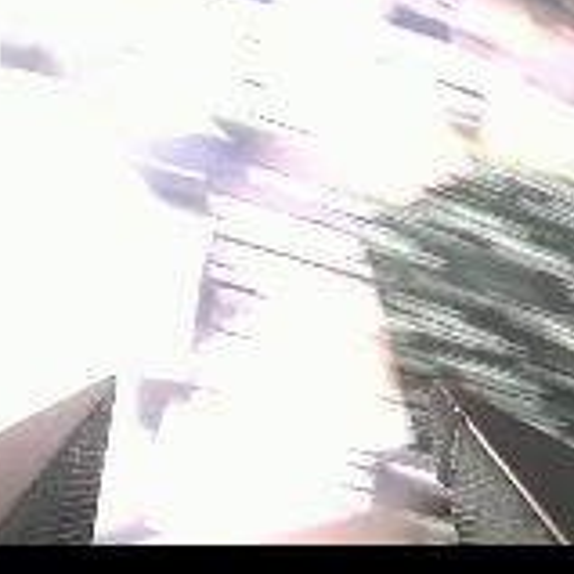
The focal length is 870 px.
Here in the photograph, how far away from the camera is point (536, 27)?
0.416 m

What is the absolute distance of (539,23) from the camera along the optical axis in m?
0.417

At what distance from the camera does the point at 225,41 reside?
392 millimetres

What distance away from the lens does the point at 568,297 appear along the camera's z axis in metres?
0.419
